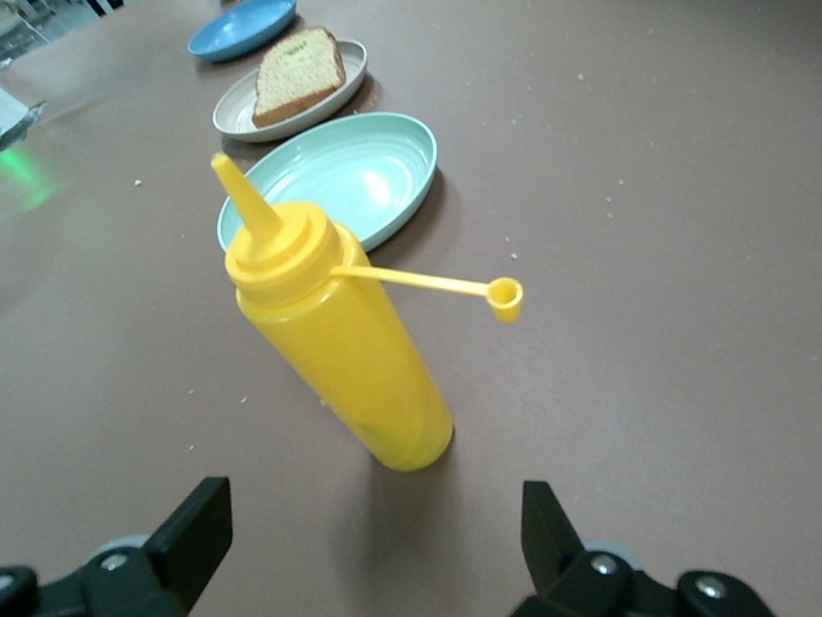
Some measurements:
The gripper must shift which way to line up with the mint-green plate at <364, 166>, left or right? Left.
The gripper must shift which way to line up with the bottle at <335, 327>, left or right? Left.
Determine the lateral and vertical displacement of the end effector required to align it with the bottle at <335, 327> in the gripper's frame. 1.6 cm to the left, 5.3 cm up.
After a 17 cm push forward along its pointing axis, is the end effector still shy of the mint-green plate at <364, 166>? Yes.
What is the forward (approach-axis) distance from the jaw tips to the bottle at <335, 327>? 1.1 cm.
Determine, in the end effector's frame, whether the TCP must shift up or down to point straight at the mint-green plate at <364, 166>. Up.
